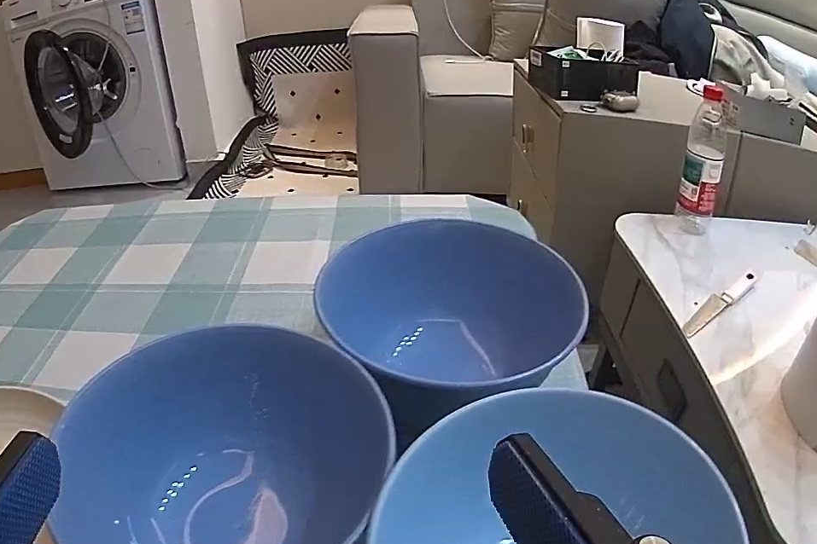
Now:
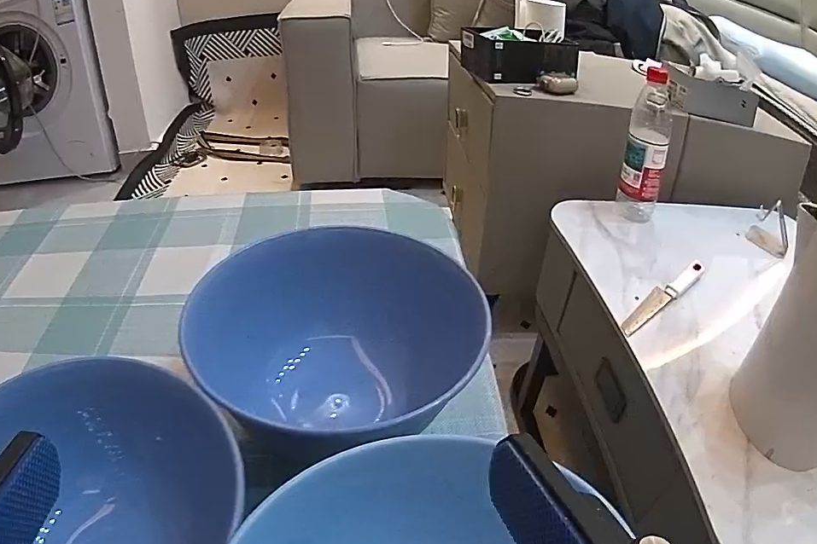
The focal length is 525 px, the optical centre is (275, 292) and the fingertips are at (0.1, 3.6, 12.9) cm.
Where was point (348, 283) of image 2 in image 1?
[450, 272]
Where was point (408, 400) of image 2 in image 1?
[511, 375]
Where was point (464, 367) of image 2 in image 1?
[562, 345]
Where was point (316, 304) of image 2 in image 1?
[422, 291]
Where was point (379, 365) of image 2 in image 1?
[483, 345]
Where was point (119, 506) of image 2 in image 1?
[254, 470]
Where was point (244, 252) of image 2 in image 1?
[350, 246]
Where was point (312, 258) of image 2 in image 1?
[415, 249]
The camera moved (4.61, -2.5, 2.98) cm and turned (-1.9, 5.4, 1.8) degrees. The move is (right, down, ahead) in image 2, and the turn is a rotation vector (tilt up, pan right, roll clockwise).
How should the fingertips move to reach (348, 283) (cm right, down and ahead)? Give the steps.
In image 1: (450, 272)
Lens distortion: too large to triangulate
Depth by eye ~ 34.5 cm
Right of the camera = (x - centre x) * depth / focal length = (348 - 275) * 34.5 / 525 = 4.8 cm
Down from the camera = (y - centre y) * depth / focal length = (283 - 292) * 34.5 / 525 = -0.6 cm
From the fingertips = (right, down, depth) - fingertips = (4.8, -0.6, 34.5) - (0.1, 3.6, 12.9) = (4.7, -4.2, 21.6) cm
Is that point where the fingertips would close? no
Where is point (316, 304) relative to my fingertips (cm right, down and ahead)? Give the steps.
In image 1: (422, 291)
Lens distortion: too large to triangulate
Depth by eye ~ 34.8 cm
Right of the camera = (x - centre x) * depth / focal length = (316 - 275) * 34.8 / 525 = 2.7 cm
Down from the camera = (y - centre y) * depth / focal length = (304 - 292) * 34.8 / 525 = 0.8 cm
From the fingertips = (right, down, depth) - fingertips = (2.7, 0.8, 34.8) - (0.1, 3.6, 12.9) = (2.6, -2.8, 21.9) cm
Is that point where the fingertips would close? no
